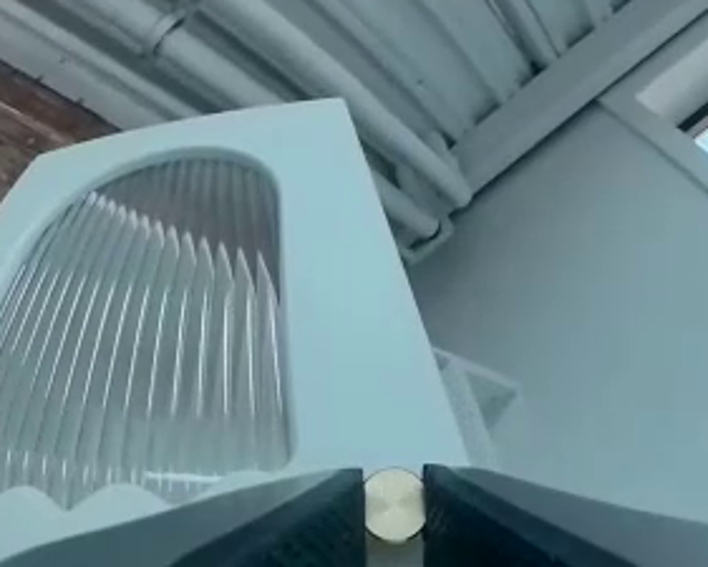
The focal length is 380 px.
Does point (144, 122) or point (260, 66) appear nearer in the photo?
point (144, 122)

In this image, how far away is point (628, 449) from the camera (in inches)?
31.06

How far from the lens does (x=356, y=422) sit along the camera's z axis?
0.128 metres

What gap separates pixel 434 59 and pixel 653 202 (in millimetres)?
907

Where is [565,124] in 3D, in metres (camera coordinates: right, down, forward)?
(0.818, -0.629, 1.291)

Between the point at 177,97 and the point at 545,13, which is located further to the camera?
the point at 545,13

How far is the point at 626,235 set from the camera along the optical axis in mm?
992

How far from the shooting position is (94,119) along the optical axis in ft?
2.862

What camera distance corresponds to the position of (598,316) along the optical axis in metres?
0.978

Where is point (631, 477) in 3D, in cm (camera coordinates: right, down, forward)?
(69.2, 49.9, 75.7)

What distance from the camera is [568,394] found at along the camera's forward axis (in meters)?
0.964

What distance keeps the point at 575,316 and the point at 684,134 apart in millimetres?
705

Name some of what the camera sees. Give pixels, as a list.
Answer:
- ribbed glass panel (132, 318)

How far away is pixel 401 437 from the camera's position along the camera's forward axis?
125 millimetres

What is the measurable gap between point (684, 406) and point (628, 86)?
1.136m

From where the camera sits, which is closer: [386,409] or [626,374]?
[386,409]

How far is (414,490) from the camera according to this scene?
0.106 meters

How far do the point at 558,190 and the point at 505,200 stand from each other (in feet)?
0.696
